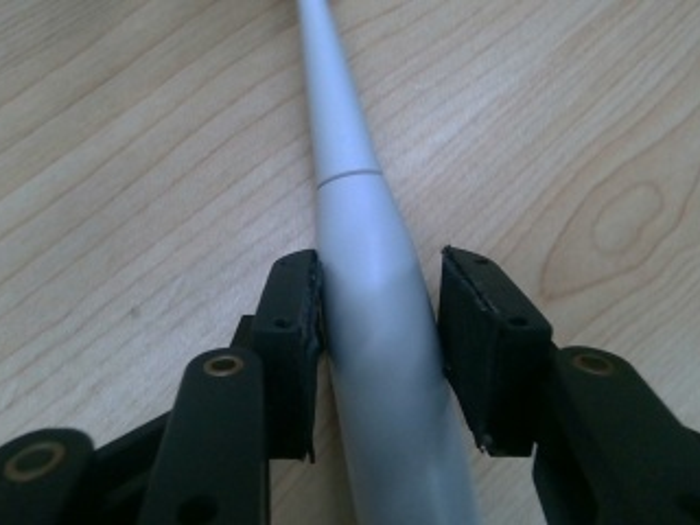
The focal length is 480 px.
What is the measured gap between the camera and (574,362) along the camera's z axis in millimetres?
72

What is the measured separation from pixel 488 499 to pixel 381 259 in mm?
65

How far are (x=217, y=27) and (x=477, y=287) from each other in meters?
0.10

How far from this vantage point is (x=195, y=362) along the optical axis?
0.07 m

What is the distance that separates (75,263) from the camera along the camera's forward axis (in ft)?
0.38

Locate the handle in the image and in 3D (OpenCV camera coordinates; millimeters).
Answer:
[381,329], at (6, 12, 87)

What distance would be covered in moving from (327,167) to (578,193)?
0.07m

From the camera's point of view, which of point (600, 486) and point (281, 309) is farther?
point (281, 309)

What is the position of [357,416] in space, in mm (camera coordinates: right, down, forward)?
(1, 28, 86)

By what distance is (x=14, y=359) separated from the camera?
109 millimetres

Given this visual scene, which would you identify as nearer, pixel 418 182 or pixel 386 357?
pixel 386 357

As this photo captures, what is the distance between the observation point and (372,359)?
8.6 cm

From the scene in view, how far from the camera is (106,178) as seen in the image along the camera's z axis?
11.9 cm

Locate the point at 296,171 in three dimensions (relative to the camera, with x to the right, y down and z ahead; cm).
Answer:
(-1.4, -2.4, 12.3)

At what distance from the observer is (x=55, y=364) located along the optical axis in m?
0.11

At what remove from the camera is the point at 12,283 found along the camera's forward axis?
0.11m

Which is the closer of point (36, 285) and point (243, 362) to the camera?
point (243, 362)

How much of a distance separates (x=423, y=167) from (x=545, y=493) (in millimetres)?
82
